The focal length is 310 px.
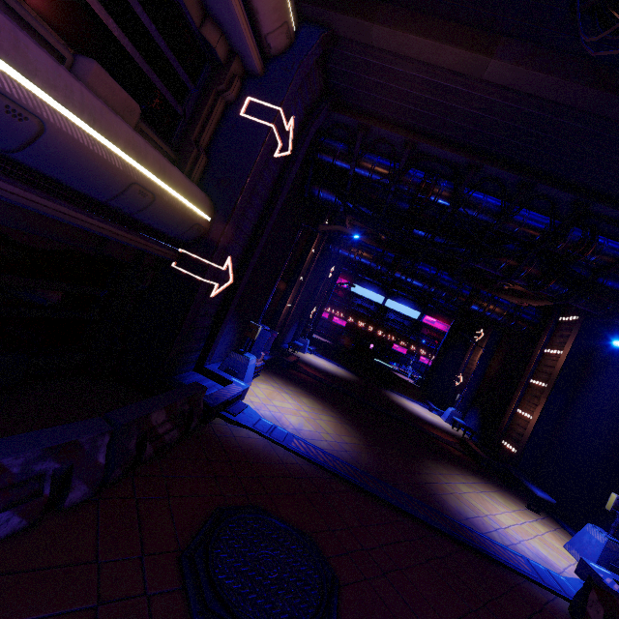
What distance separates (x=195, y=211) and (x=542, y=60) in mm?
7364

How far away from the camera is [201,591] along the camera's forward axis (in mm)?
3361

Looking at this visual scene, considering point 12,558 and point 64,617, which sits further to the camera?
point 12,558

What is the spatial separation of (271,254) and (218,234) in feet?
15.6

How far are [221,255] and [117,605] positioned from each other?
6028 millimetres

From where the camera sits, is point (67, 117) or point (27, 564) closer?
point (27, 564)

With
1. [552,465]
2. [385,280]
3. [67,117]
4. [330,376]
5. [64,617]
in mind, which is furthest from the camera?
[385,280]

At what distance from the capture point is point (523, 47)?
19.6 ft

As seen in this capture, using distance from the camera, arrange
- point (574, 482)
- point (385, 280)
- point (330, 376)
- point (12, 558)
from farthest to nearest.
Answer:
point (385, 280)
point (330, 376)
point (574, 482)
point (12, 558)

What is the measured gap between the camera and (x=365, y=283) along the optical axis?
41281mm

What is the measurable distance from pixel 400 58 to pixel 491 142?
3.26m

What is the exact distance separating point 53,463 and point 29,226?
3511mm

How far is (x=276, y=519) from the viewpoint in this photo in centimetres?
482

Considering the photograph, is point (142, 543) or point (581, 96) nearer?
point (142, 543)

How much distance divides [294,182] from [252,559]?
10.3 m

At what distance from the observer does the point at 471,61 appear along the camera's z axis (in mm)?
6289

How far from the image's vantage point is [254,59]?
6680 mm

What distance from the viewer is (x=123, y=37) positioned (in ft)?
15.9

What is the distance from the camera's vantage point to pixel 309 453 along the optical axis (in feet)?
25.0

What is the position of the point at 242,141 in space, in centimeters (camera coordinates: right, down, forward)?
(-154, -386, 711)

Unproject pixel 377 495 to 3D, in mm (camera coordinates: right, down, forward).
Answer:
(1558, 4253, 7070)

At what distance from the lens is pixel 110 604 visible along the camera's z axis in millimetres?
2941

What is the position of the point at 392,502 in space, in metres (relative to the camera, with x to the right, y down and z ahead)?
(1.89, 4.40, 7.06)
